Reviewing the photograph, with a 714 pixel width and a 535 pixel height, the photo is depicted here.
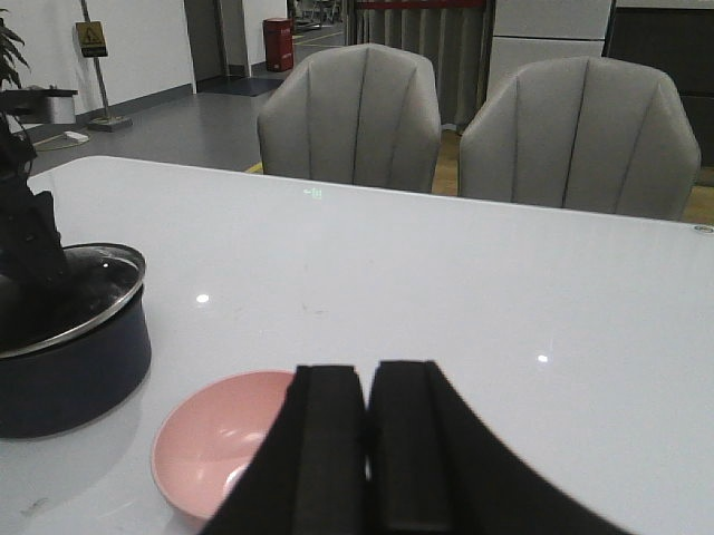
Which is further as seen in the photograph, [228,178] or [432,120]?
[432,120]

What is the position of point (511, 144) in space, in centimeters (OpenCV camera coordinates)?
(35.8, -25.1, 125.1)

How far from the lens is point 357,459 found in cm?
8.3

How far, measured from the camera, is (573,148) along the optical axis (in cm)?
124.7

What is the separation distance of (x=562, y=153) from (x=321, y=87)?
616 millimetres

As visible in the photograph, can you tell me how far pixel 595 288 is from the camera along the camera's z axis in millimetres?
659

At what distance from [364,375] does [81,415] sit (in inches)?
9.54

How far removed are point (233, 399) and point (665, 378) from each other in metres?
0.394

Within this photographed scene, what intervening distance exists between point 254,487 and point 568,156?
1306 mm

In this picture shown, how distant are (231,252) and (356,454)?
68.6 cm

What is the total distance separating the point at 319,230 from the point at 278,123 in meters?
0.674

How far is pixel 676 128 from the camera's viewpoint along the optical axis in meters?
1.089

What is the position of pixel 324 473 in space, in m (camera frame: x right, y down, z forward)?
(-0.004, 0.032, 0.080)

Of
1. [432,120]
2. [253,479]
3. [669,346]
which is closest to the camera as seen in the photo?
[253,479]

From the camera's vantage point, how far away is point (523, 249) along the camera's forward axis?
75.1cm

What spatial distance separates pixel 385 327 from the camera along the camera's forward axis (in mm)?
593

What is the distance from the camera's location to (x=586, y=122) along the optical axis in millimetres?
1224

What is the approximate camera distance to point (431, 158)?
4.202ft

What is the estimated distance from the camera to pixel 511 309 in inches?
24.48

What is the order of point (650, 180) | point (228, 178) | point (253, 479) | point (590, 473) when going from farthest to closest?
1. point (650, 180)
2. point (228, 178)
3. point (590, 473)
4. point (253, 479)

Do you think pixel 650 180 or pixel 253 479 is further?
pixel 650 180

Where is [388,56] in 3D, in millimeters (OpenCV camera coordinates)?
(88, -502, 1393)

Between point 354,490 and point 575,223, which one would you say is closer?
point 354,490
